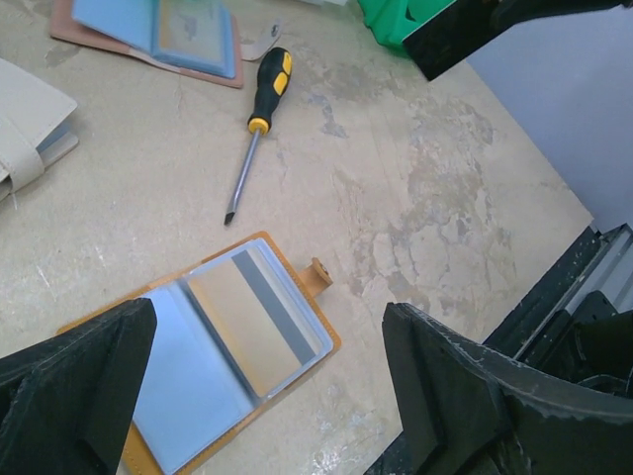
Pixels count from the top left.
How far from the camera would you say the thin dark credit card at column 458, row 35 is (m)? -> Approximately 0.322 metres.
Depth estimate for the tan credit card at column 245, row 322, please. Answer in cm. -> Approximately 26.9 centimetres.
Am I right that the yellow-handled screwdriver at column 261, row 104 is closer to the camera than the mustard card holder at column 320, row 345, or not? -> No
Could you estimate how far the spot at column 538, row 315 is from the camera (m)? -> Estimated at 0.453 metres.
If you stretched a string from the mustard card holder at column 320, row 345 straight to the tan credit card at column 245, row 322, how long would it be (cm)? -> roughly 5.5 centimetres
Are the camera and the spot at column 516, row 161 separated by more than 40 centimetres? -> Yes
